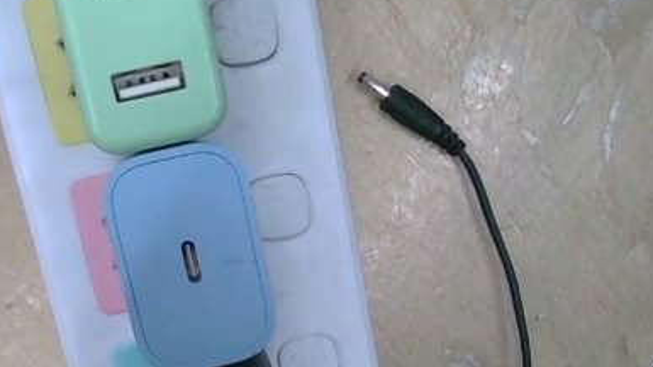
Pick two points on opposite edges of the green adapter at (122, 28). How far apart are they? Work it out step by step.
Physical size ≈ 2.6 cm
Opposite edges: (59, 43), (208, 10)
Apparent size = √((208 − 59)² + (43 − 10)²) = 153 px
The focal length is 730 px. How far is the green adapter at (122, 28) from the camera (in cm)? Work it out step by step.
Depth = focal length × physical size ÷ apparent size = 730 × 2.6 ÷ 153 = 12.4 cm
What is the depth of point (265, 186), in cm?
17.9
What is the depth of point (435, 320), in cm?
22.1
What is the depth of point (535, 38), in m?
0.204
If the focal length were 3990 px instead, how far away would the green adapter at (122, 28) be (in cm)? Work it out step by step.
Depth = focal length × physical size ÷ apparent size = 3990 × 2.6 ÷ 153 = 67.8 cm
